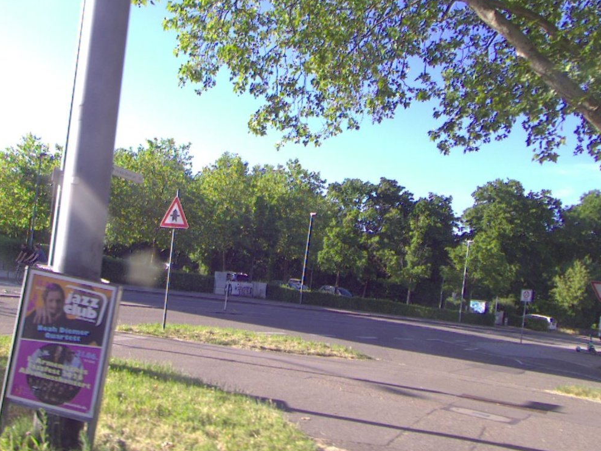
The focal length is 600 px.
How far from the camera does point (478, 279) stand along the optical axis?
5669cm

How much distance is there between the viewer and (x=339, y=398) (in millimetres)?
8298

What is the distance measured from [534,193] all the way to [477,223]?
7.07 meters

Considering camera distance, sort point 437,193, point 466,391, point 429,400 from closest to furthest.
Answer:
1. point 429,400
2. point 466,391
3. point 437,193

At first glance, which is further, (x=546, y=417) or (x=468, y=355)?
(x=468, y=355)

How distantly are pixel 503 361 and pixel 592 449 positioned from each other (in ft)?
52.8

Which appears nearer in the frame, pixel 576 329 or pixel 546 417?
pixel 546 417

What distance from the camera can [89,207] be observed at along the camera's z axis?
150 inches

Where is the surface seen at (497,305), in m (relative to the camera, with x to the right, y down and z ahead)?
(19.79, 7.99, 64.49)

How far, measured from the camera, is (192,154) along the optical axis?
55222 millimetres

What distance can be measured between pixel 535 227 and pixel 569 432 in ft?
224

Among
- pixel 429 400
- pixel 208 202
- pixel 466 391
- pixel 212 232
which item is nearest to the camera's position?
pixel 429 400

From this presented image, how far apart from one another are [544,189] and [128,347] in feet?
228

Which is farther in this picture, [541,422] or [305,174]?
[305,174]

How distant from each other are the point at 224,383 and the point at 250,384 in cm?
53

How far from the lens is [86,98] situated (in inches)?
153

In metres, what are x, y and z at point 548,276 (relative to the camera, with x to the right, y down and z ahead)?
(26.48, 5.56, 69.58)

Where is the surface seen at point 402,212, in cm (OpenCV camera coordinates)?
(1199, -137, 7568)

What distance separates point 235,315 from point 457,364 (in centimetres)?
1057

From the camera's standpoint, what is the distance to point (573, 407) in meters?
10.6

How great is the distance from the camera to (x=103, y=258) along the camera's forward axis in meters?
3.88

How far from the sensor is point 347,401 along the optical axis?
26.7 feet

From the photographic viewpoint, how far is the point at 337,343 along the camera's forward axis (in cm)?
1906
